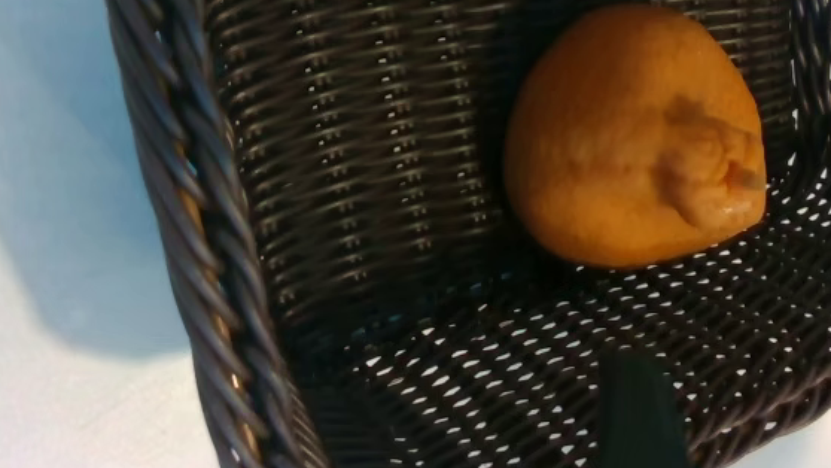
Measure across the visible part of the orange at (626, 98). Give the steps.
Real span ≈ 5.6 cm
Edge pixels: (617, 7), (644, 263)
Span in the image = √((644 − 617)² + (263 − 7)²) = 257 px
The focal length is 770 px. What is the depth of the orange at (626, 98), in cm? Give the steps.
Depth = focal length × real span ÷ span in the image = 770 × 5.6 ÷ 257 = 16.8 cm
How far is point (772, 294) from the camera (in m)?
0.177
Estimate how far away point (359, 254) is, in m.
0.159
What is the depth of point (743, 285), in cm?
18.0
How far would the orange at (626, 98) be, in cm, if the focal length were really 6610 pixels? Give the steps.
Depth = focal length × real span ÷ span in the image = 6610 × 5.6 ÷ 257 = 144.0 cm
